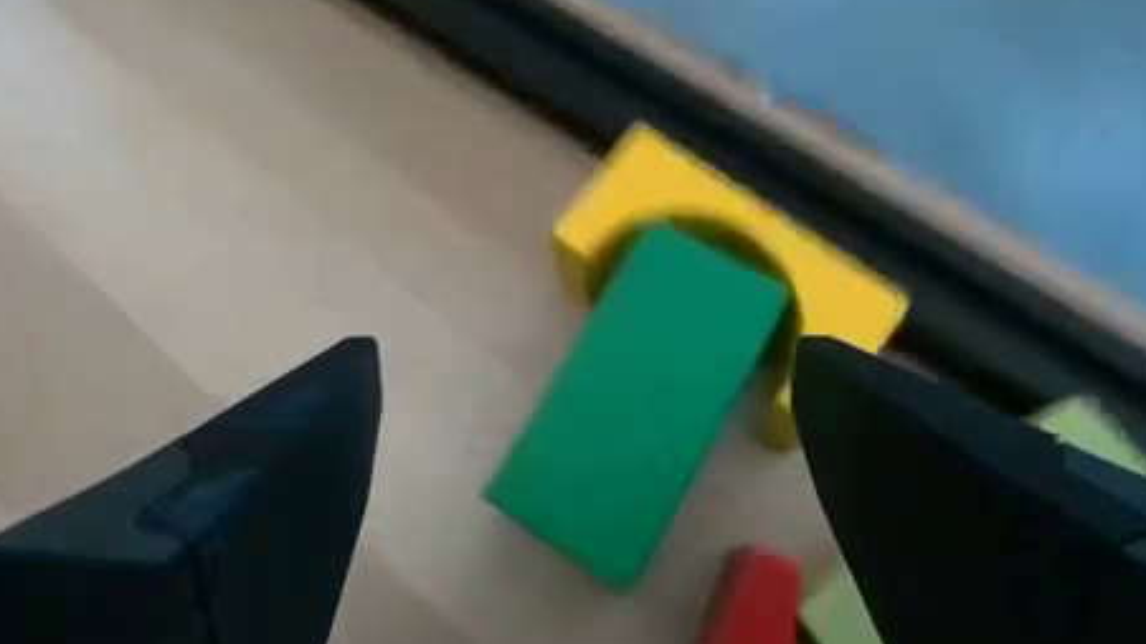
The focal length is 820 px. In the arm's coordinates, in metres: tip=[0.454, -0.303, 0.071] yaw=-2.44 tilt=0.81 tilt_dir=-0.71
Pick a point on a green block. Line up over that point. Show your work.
Green block: pixel (604, 457)
Where the gripper would land: (604, 432)
Gap right in the image ≈ 0.000 m
Gap up in the image ≈ -0.004 m
Image right, in the arm's axes = (cos(yaw), sin(yaw)) = (cos(-2.44), sin(-2.44)) = (-0.764, -0.645)
Image up, in the arm's axes = (-sin(yaw), cos(yaw)) = (0.645, -0.764)
Move = gap right × image right + gap up × image up = 0.000 × (-0.764, -0.645) + (-0.004) × (0.645, -0.764) = (-0.003, 0.003) m
Target = tip + move = (0.454, -0.303) + (-0.003, 0.003) = (0.451, -0.300) m
Length of the move = √((-0.003)² + 0.003²) = 0.004 m
Lined up before moving (within 0.02 m)? 0.004 < 0.02, so yes
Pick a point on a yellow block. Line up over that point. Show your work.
Yellow block: pixel (655, 186)
Where the gripper would land: (604, 432)
Gap right in the image ≈ 0.012 m
Gap up in the image ≈ 0.047 m
Image right, in the arm's axes = (cos(yaw), sin(yaw)) = (cos(-2.44), sin(-2.44)) = (-0.764, -0.645)
Image up, in the arm's axes = (-sin(yaw), cos(yaw)) = (0.645, -0.764)
Move = gap right × image right + gap up × image up = 0.012 × (-0.764, -0.645) + 0.047 × (0.645, -0.764) = (0.021, -0.044) m
Target = tip + move = (0.454, -0.303) + (0.021, -0.044) = (0.475, -0.347) m
Length of the move = √(0.021² + (-0.044)²) = 0.049 m
Lined up before moving (within 0.02 m)? 0.049 ≥ 0.02, so no
